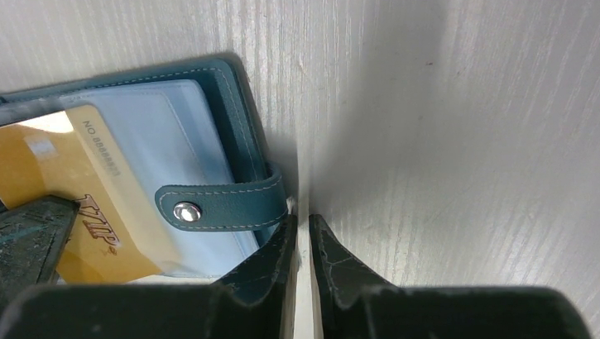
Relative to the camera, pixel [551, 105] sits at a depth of 10.7 centimeters.
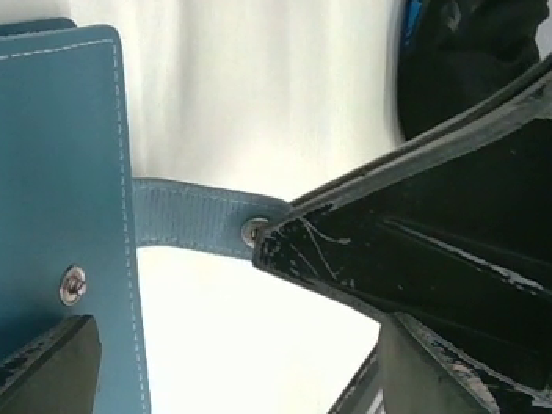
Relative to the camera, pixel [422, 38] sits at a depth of 42.8 centimeters.
